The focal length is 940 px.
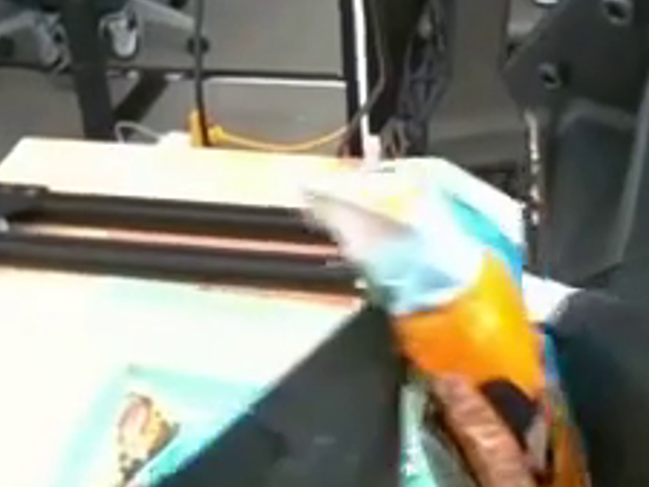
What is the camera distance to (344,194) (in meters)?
0.092

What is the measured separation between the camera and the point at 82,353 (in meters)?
0.639

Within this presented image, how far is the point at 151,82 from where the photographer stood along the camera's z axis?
265.8 centimetres

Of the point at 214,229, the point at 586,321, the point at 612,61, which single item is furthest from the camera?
the point at 214,229

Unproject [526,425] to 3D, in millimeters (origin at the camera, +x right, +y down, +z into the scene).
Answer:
(20, 18, 92)

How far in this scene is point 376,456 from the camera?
0.078 m

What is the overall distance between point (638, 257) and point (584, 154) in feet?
0.098

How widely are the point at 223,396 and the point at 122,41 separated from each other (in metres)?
2.397

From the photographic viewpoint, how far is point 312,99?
2.550 m

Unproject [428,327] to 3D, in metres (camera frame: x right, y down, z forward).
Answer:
(0.010, 0.008, 0.090)

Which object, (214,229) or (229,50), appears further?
(229,50)

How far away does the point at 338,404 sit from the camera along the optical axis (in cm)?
7.7

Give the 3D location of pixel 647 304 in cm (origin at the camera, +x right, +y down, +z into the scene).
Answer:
(4.2, 0.8, 12.1)

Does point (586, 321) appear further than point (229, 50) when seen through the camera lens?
No

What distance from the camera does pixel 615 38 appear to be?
0.435ft

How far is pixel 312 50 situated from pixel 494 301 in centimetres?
276.5

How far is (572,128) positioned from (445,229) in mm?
66

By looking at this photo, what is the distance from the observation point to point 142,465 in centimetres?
52.9

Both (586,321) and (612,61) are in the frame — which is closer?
(586,321)

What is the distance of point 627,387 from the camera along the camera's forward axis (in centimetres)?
8.1

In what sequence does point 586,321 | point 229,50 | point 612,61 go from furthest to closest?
point 229,50 → point 612,61 → point 586,321

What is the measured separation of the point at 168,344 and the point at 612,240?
536mm
